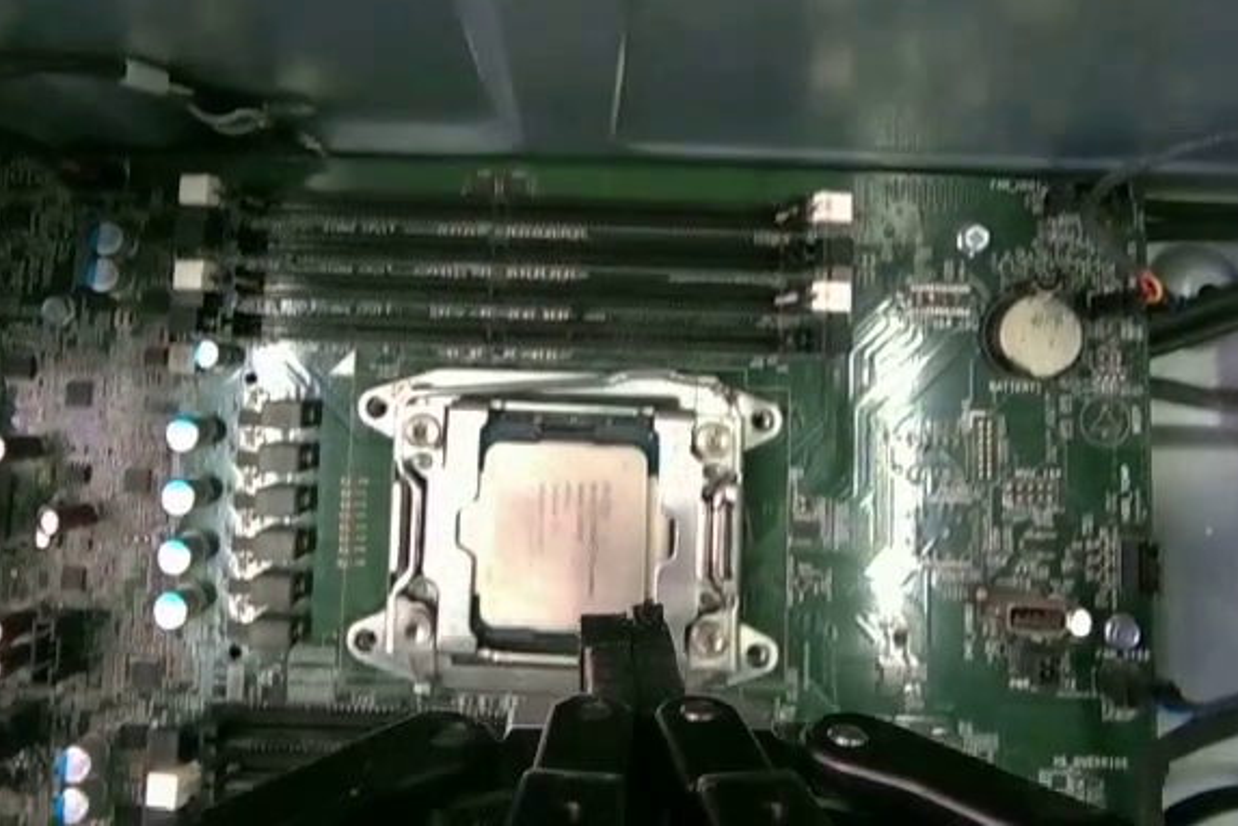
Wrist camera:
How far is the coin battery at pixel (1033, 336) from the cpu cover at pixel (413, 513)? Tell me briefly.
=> About 6.1 in apart.
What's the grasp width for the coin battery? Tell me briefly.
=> Just about 0.9 in.
